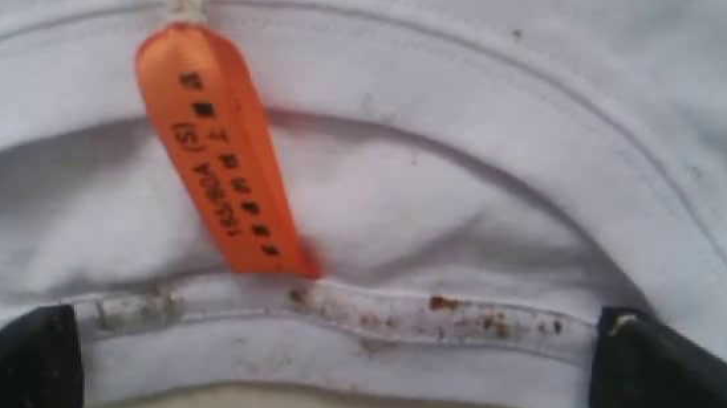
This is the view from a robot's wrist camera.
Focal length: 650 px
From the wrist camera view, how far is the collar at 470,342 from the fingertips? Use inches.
1.1 inches.
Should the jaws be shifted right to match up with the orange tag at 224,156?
Nope.
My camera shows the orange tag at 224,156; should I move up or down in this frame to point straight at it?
Up.
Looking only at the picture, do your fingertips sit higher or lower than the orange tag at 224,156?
Lower.
